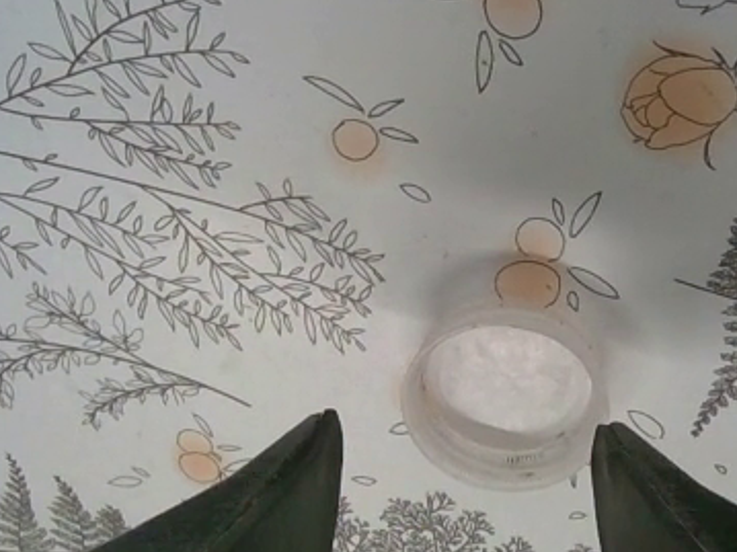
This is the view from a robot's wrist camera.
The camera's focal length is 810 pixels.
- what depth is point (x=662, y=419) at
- 6 in
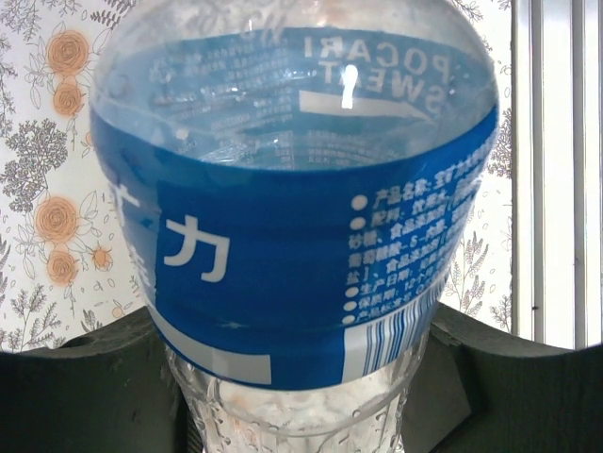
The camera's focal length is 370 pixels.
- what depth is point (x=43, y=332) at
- 13 in
